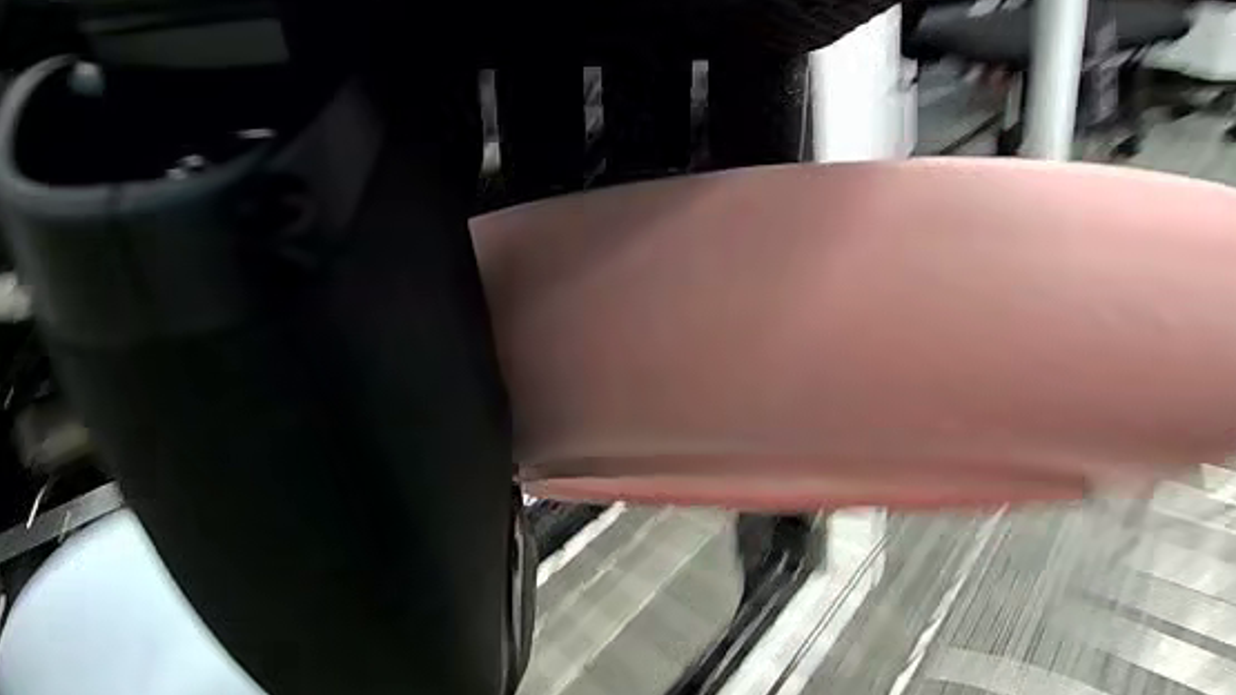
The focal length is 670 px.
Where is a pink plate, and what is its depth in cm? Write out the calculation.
Location: (876, 328)
Opposite edges: (883, 164), (887, 505)
Span in the image = √((887 - 883)² + (505 - 164)²) = 341 px
Physical span ≈ 4.2 cm
Depth = focal length · physical span / span in the image = 670 · 4.2 / 341 = 8.3 cm
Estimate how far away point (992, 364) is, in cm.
7.4
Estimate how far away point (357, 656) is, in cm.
6.8
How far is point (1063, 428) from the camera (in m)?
0.075
